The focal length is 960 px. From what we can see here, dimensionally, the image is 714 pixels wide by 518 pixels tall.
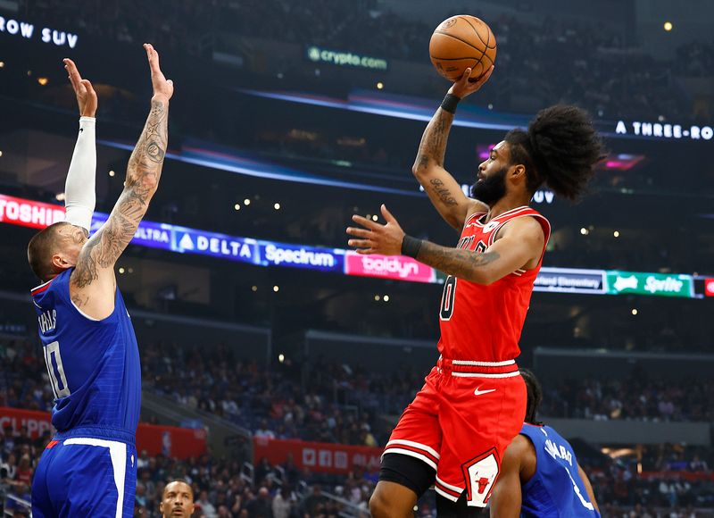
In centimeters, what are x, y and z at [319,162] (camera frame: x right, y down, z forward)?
(-143, -364, 3622)

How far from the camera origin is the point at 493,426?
4.57 meters

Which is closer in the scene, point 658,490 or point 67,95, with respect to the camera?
point 658,490

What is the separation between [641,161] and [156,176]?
129 ft

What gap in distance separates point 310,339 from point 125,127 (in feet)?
37.3

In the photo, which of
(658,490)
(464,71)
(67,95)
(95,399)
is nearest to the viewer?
(95,399)

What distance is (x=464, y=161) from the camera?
4019 centimetres

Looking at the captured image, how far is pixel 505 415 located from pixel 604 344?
36.7 meters

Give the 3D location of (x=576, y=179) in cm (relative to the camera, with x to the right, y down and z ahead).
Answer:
(112, -41, 494)

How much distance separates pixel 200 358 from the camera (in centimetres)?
3019

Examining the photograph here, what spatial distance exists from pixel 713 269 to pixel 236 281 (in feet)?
66.7

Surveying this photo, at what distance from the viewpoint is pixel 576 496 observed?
519 centimetres

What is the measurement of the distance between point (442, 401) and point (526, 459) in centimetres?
74

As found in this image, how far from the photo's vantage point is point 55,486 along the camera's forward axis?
4.11 meters

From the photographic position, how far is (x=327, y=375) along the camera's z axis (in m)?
33.1

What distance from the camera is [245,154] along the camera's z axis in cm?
3516

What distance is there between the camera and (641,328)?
136 ft

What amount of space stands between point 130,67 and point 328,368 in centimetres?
1216

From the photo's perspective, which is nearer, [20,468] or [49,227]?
[49,227]

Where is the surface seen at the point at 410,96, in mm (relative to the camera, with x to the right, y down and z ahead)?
(2196, -6625, 39156)

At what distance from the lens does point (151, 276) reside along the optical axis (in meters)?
36.1

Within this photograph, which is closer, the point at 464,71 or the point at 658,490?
the point at 464,71

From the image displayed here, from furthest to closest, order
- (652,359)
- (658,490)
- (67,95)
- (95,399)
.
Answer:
(652,359)
(67,95)
(658,490)
(95,399)
